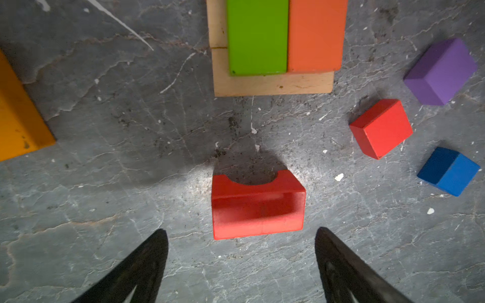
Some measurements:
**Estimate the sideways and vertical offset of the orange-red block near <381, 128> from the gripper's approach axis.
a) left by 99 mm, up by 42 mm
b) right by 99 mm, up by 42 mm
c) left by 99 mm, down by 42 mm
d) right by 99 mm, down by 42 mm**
b

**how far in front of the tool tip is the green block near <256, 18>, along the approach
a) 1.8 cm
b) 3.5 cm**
b

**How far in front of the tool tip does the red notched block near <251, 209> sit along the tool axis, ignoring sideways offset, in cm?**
1.6 cm

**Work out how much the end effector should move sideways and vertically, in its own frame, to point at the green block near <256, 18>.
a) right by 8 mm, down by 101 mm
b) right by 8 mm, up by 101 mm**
b

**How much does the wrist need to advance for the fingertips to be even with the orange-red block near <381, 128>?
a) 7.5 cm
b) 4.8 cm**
b

